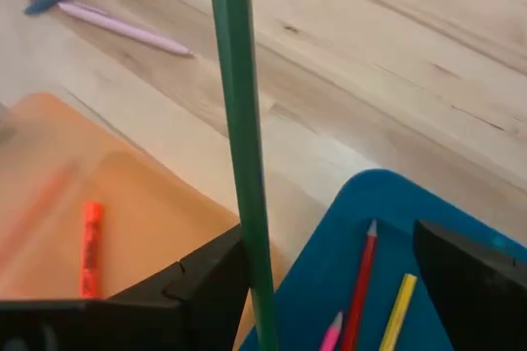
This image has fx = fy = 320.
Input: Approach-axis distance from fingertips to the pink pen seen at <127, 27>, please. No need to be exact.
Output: 20 cm
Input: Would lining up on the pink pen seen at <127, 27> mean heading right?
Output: no
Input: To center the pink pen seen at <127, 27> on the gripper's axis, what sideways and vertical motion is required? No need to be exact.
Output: left 16 cm, then up 8 cm
